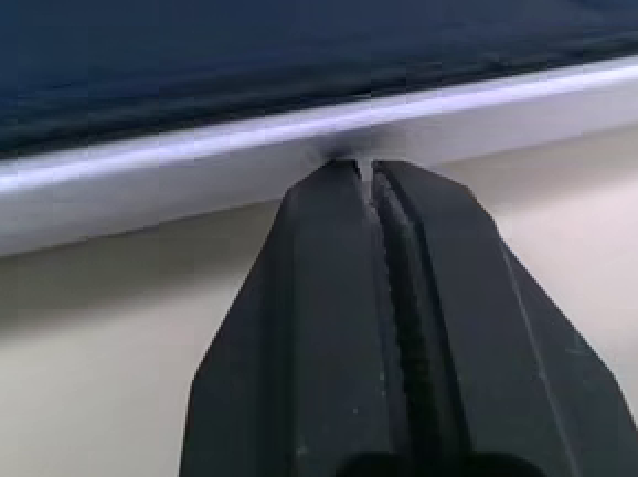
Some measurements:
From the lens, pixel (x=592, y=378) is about 7 cm away.
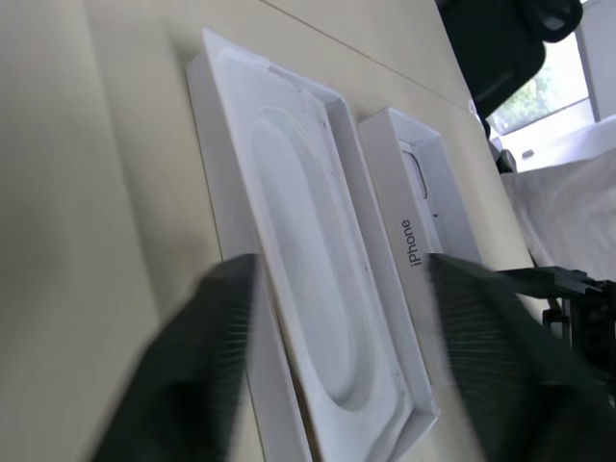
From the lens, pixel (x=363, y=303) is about 19 cm away.
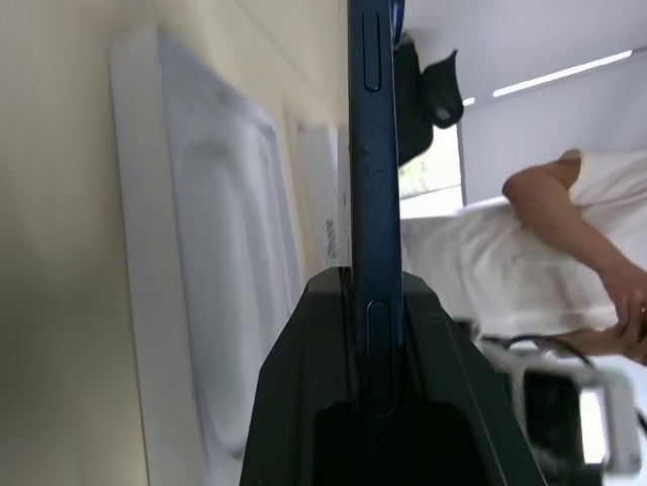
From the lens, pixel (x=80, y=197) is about 12 cm away.
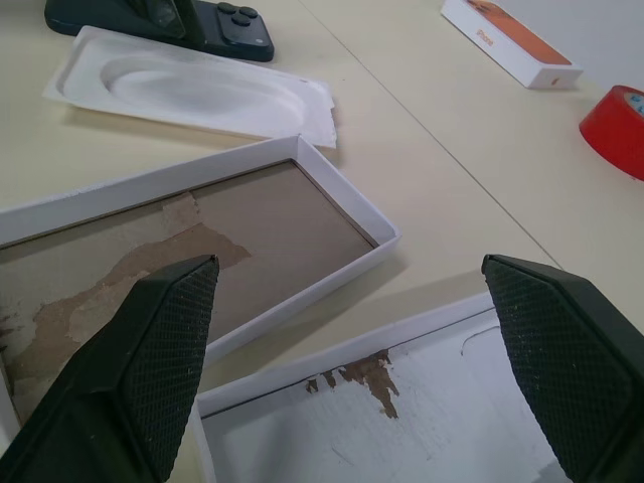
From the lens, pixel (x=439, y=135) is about 35 cm away.
